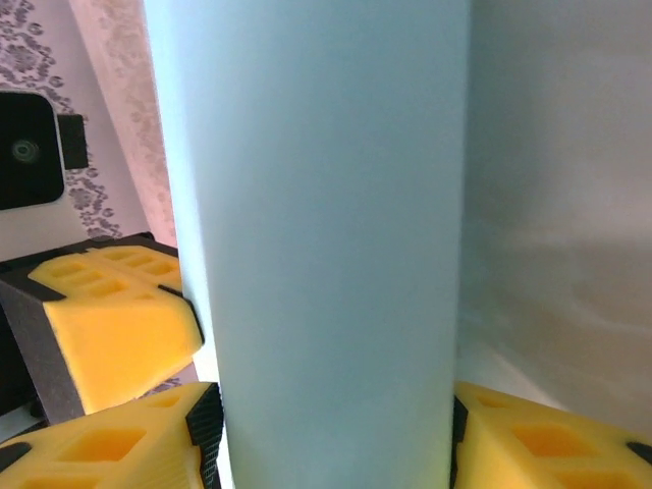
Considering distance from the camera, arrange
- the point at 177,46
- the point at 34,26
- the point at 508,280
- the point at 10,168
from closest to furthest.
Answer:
the point at 177,46
the point at 508,280
the point at 10,168
the point at 34,26

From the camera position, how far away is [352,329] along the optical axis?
0.216 feet

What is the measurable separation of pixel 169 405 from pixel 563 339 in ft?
0.27

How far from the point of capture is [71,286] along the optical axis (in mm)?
119

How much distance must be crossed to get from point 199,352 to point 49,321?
0.133ft

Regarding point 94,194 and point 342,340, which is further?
point 94,194

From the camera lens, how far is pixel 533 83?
0.232ft

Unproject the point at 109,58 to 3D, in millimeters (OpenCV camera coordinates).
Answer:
(-218, -192, 399)

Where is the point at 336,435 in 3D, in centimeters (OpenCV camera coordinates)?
(0.2, 3.3, 7.1)

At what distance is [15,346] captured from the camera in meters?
0.14

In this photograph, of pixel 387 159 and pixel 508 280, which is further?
pixel 508 280

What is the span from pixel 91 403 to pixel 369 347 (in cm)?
8.8

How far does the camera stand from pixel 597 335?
7.8cm

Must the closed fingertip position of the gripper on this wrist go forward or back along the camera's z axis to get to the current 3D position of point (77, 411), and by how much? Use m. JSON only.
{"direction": "forward", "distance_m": 0.021}

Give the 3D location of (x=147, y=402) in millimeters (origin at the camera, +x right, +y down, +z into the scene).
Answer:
(-35, 30, 79)

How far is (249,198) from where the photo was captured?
61mm

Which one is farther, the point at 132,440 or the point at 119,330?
the point at 119,330

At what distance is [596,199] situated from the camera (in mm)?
69

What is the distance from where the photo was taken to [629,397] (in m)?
0.08

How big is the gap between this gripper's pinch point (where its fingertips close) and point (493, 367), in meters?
0.04

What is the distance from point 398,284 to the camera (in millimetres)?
64

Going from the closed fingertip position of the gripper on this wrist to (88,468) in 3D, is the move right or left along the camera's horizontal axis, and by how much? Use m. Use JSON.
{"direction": "left", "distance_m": 0.036}

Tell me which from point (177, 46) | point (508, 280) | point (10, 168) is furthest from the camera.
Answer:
point (10, 168)

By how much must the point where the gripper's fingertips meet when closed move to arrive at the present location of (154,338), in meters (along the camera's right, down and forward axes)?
(-0.048, -0.011, 0.017)

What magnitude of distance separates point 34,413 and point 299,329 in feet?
0.46

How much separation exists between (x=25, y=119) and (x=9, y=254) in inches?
1.96

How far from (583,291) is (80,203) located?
617 millimetres
